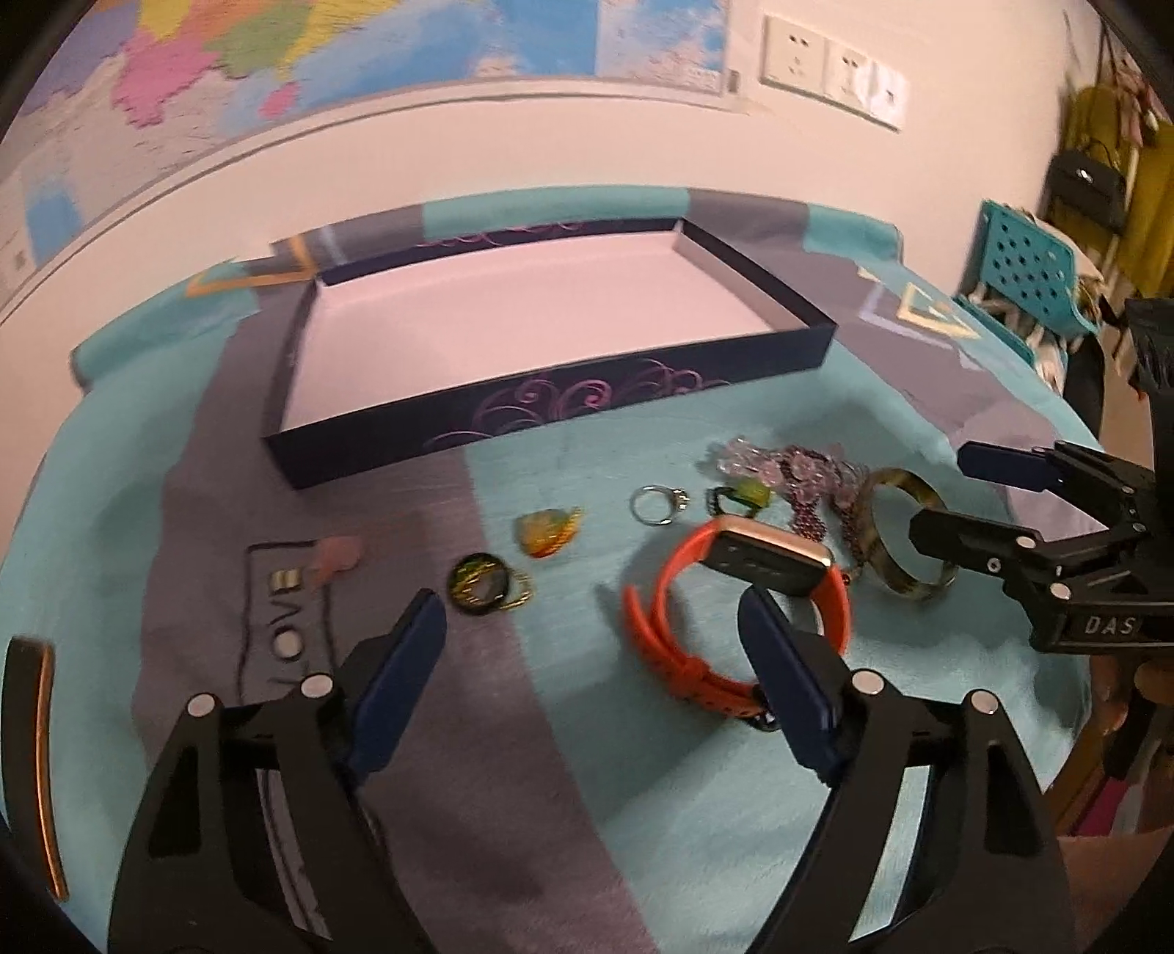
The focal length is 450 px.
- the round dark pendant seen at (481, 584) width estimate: 3 centimeters.
